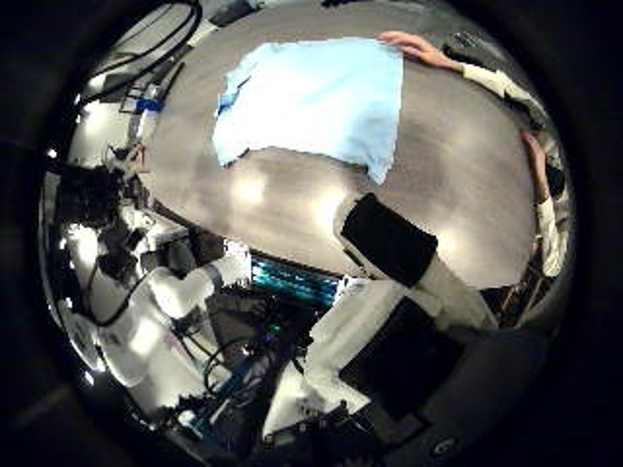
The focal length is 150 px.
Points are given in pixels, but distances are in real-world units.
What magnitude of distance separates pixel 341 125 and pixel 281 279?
482 millimetres

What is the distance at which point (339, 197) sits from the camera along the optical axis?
298mm

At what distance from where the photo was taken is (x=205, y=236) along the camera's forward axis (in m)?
1.636

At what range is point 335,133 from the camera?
26.9cm

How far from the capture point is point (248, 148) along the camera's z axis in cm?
34.5

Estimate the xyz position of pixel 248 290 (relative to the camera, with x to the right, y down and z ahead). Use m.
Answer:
(-0.237, 0.251, 0.554)

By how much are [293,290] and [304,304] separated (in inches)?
2.53

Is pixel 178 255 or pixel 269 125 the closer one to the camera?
pixel 269 125

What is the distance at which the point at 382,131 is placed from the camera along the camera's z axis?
240 mm

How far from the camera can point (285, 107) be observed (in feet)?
0.932

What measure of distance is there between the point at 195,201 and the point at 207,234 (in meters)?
1.424

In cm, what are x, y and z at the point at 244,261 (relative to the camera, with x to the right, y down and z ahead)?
(-22.8, 11.8, 51.5)

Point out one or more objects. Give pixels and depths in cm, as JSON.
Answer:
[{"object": "short-sleeved shirt", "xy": [302, 98], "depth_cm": 26.6}, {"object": "table", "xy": [293, 195], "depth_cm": 33.1}]

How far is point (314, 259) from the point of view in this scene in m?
0.344

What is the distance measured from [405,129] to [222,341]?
3.545 m

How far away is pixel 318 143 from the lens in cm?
28.4

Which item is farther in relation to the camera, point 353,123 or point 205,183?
point 205,183

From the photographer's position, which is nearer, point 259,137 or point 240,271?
point 259,137
